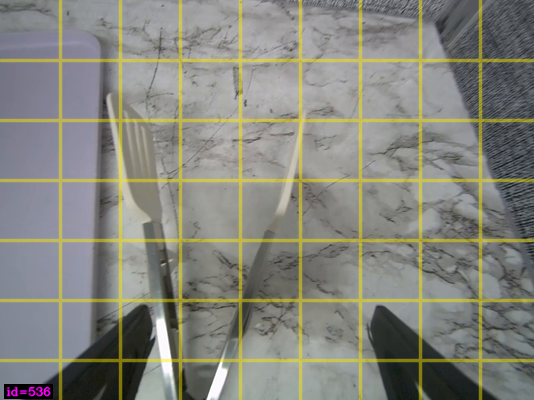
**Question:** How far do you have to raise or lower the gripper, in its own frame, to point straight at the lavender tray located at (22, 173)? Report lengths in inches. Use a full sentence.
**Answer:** The vertical component of the lavender tray located at (22, 173)'s offset from the gripper axis, in the wrist image, is 0.5 inches up.

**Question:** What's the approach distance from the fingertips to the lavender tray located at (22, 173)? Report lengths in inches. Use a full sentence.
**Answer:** The approach-axis offset between the TCP and the lavender tray located at (22, 173) is 4.8 inches.

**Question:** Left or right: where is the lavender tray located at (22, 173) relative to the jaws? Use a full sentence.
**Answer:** Relative to my fingers, the lavender tray located at (22, 173) is on my left.

